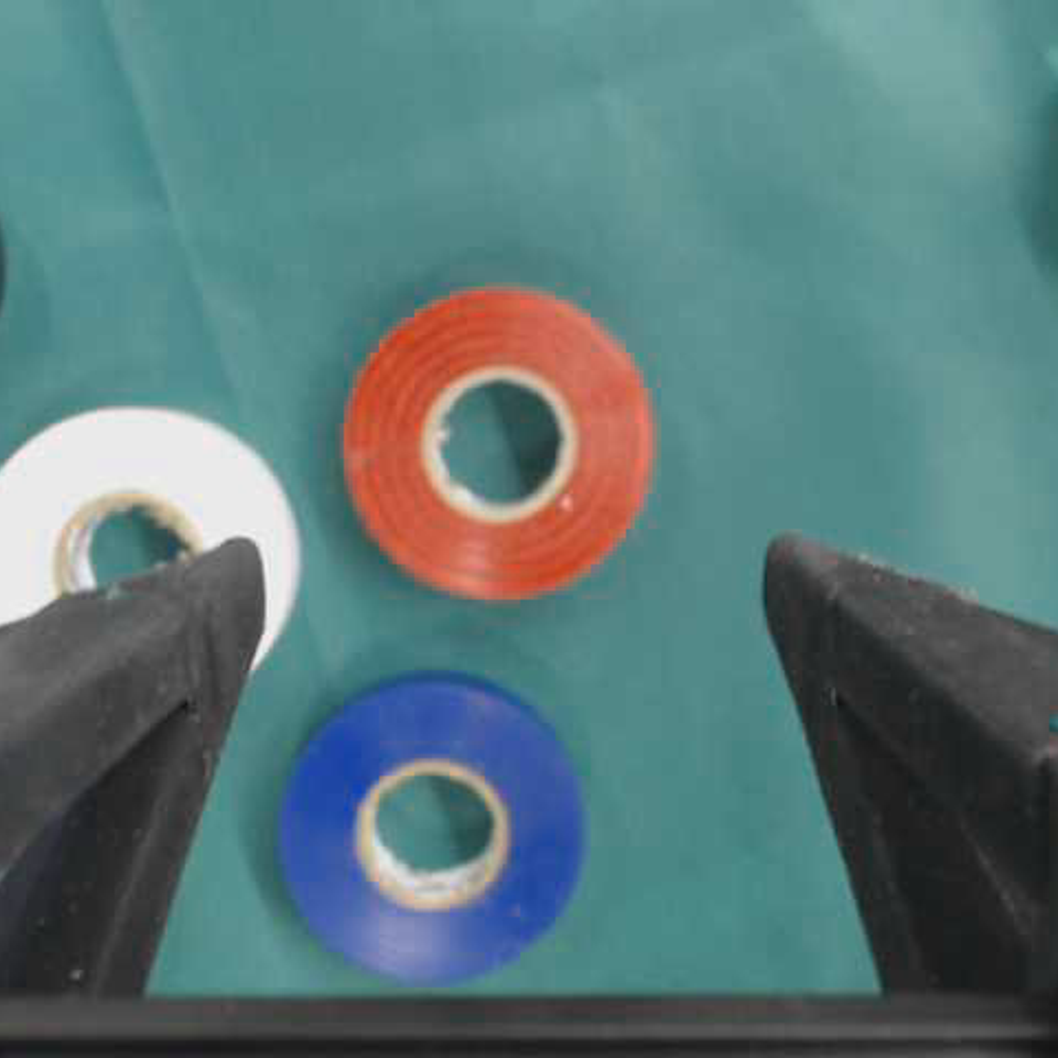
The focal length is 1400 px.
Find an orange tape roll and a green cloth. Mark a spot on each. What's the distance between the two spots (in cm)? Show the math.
Orange tape roll: at (468, 545), depth ≈ 34.1 cm
Green cloth: at (851, 221), depth ≈ 35.4 cm
Difference across the image ≈ 12.7 cm
Depth difference = 35.4 - 34.1 = 1.3 cm
Distance = √(difference across the image² + depth difference²) = √(12.7² + 1.3²) = 12.8 cm
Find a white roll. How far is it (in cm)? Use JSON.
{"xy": [164, 463], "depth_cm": 33.9}
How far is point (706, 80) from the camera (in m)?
0.35
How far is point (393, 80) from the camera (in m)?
0.35
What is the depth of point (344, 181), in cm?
35.3
